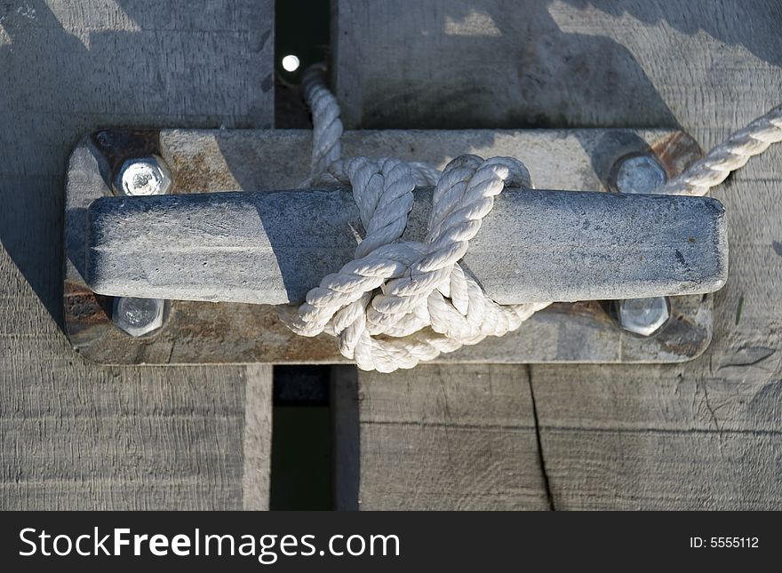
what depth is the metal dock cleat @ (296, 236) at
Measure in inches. From where the picture was taken, the metal dock cleat @ (296, 236) is about 23.7 in away.
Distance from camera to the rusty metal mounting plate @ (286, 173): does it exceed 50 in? No.
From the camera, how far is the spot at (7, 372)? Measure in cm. The spot at (7, 372) appears at a camera distance of 67.6 cm.
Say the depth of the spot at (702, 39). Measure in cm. Seen from the camera, the spot at (702, 39) lies at a depth of 70.1 cm.
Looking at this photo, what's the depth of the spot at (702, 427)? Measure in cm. Seen from the camera, the spot at (702, 427) lies at a depth of 69.0 cm.
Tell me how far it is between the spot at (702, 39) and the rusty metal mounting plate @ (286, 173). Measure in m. From the spot at (702, 39) to the rusty metal mounting plate @ (286, 173) it is 0.256 m.
